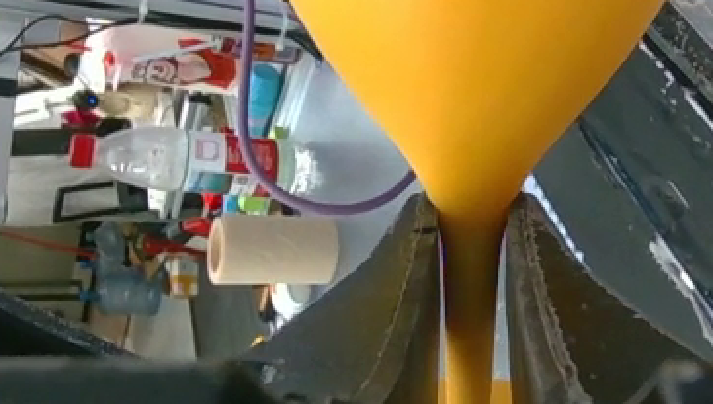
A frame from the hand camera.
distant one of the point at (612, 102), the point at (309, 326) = The point at (612, 102)
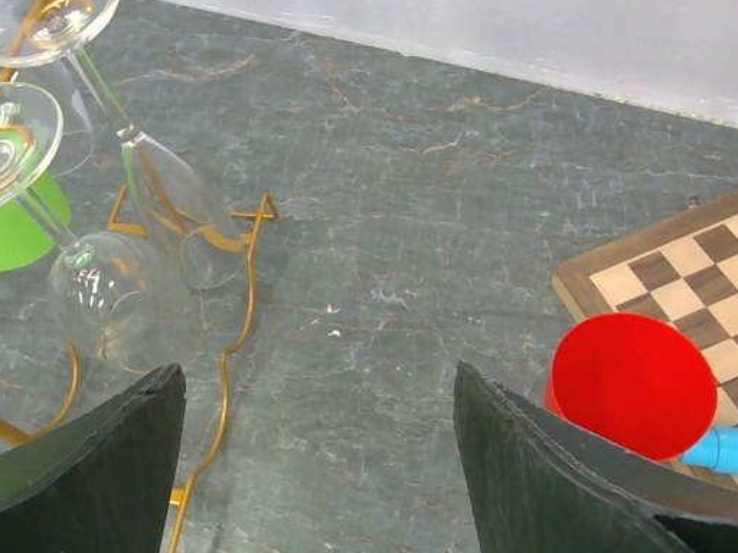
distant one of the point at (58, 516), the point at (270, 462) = The point at (270, 462)
